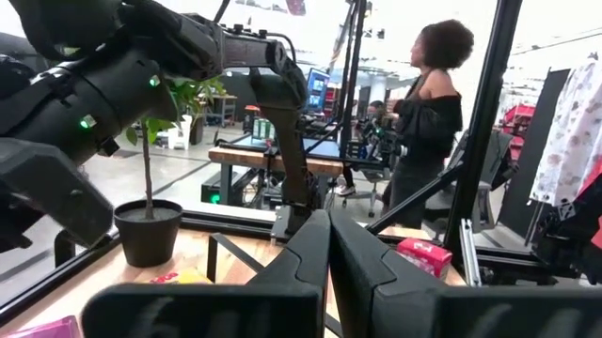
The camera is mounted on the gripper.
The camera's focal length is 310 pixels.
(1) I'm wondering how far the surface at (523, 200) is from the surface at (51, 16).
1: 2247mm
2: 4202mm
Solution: 2
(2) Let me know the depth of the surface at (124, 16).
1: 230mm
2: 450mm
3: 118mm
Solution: 1
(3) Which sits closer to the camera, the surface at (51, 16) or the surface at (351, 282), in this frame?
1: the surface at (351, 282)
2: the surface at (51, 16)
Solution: 1
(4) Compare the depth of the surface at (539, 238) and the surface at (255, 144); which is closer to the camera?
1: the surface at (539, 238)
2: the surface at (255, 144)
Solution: 1
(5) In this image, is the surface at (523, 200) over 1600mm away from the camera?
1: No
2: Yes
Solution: 2
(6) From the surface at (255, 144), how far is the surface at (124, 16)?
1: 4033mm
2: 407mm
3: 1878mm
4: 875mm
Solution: 3
